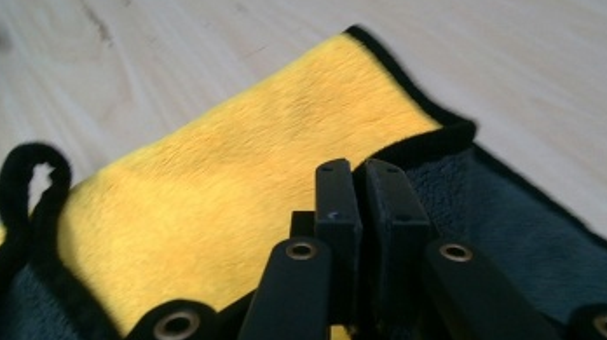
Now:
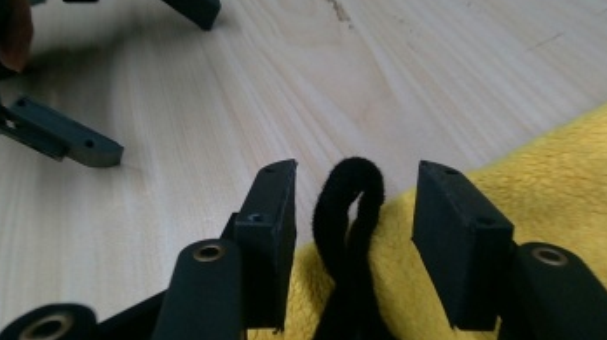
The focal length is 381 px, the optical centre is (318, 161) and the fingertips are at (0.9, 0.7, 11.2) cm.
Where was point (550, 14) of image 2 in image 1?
[261, 33]
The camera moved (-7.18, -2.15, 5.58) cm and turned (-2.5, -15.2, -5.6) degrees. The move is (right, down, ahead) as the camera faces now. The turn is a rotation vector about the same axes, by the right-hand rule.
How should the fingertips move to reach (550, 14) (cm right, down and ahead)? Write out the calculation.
Match in image 1: (261, 33)
Lens distortion: small
Without the rotation = (261, 33) rotated by (2.5, 15.2, 5.6) degrees = (376, 14)
Shift in x = 376 - 550 = -174 px
Pixels from centre = 376 - 318 = 58 px
Depth = (focal length · move right - pixels from centre · move ahead) / shift = (381 · (-7.18) - 58 · 5.58) / (-174) = (-2735.58 - 323.64) / (-174) = -3059.22 / (-174) = 17.6 cm
Right of the camera = (x - centre x) · depth / focal length = (550 - 318) · 17.6 / 381 = 10.7 cm
Down from the camera = (y - centre y) · depth / focal length = (14 - 161) · 17.6 / 381 = -6.8 cm
From the fingertips = (right, down, depth) - fingertips = (10.7, -6.8, 17.6) - (0.9, 0.7, 11.2) = (9.8, -7.5, 6.4) cm
Between the fingers? no
